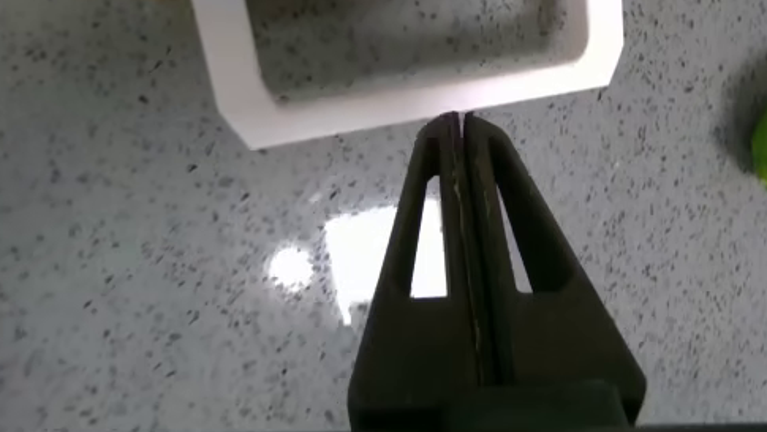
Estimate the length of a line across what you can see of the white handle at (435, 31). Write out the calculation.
Real size ~ 14.3 cm
Endpoints: (207, 61), (620, 8)
Apparent size = sqrt((620 - 207)**2 + (61 - 8)**2) = 416 px
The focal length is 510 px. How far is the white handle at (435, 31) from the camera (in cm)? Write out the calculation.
Distance from the camera = focal length * real size / apparent size = 510 * 14.3 / 416 = 17.5 cm
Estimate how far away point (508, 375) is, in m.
0.07
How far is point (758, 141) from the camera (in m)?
0.24
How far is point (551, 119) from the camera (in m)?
0.23
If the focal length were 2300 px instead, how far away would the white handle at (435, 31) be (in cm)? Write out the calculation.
Distance from the camera = focal length * real size / apparent size = 2300 * 14.3 / 416 = 79.1 cm
